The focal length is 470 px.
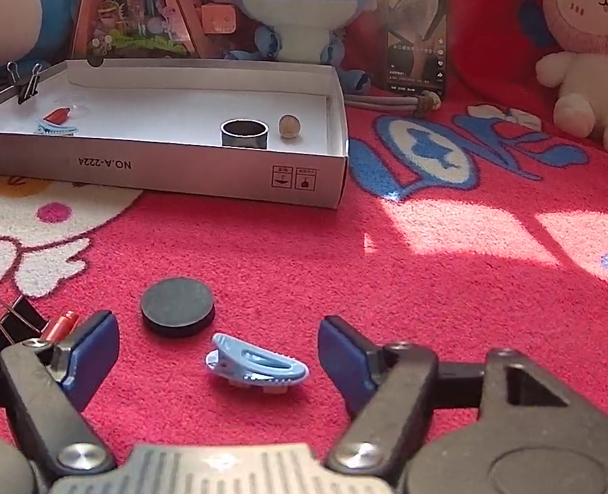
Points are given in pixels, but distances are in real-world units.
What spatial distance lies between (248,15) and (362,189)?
269 millimetres

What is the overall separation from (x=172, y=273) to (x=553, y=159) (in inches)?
13.53

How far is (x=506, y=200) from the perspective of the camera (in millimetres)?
317

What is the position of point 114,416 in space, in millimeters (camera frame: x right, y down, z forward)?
(-68, 64, 158)

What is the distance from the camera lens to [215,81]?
18.13 inches

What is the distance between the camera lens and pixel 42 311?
194mm

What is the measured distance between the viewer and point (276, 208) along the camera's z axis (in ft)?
0.940

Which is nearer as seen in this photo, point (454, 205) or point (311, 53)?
point (454, 205)

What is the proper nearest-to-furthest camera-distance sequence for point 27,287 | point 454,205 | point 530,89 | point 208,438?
point 208,438 → point 27,287 → point 454,205 → point 530,89

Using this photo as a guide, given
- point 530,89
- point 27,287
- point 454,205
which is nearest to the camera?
point 27,287

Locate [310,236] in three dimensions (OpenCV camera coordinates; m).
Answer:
(0.003, -0.006, 0.266)

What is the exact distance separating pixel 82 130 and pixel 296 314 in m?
0.262

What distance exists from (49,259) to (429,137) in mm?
314

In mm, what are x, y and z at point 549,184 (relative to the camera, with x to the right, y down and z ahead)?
(199, -45, 343)

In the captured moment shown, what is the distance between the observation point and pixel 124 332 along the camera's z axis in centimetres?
19.4

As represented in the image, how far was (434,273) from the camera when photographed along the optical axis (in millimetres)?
244

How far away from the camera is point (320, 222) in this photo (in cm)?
27.9

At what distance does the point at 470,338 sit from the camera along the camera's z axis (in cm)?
20.5

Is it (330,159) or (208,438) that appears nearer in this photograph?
(208,438)

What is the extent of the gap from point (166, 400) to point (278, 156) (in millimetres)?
156

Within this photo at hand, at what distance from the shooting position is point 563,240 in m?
0.280

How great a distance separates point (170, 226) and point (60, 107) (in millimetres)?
241

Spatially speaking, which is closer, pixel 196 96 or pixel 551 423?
pixel 551 423
